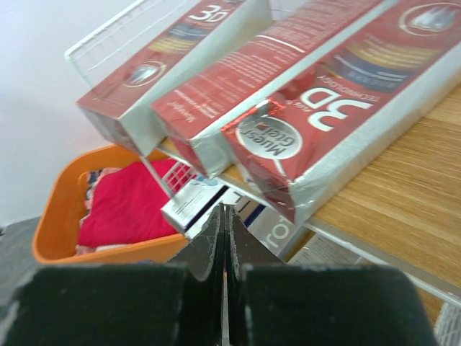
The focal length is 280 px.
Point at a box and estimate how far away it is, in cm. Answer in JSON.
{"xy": [307, 138], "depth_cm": 13.4}
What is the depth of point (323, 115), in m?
0.141
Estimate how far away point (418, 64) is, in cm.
14.4
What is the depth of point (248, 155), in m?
0.138
